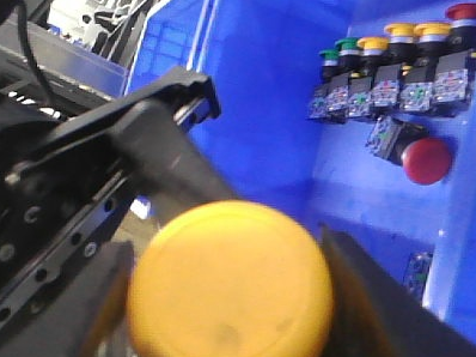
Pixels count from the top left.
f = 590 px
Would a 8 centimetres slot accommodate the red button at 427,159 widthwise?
Yes

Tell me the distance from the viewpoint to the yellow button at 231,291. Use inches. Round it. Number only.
4

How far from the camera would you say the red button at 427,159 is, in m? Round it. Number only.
0.46

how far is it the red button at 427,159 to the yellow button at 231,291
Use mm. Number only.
390

